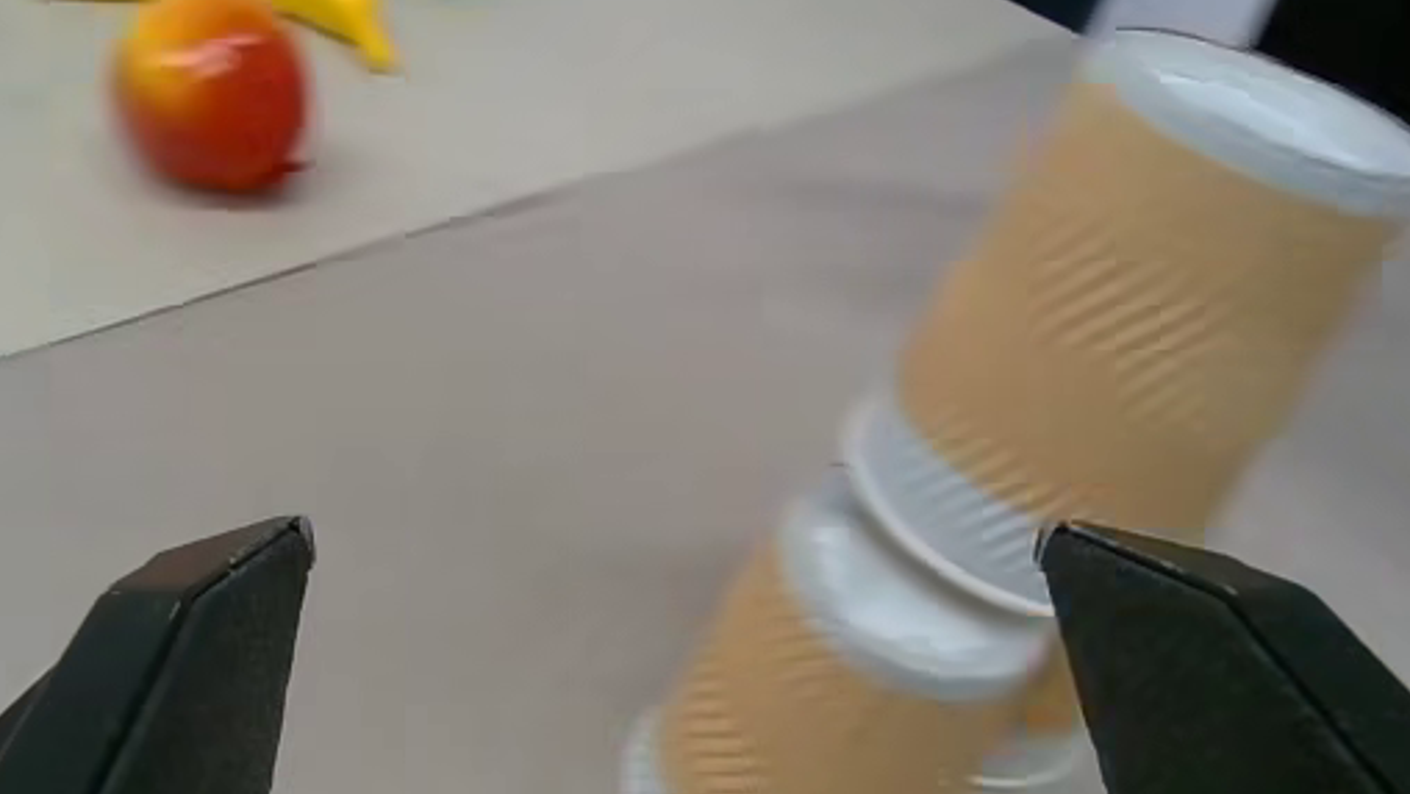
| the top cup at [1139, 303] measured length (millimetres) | 93 |
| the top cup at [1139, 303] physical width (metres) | 0.057 |
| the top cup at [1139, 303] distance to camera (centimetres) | 16.1 |
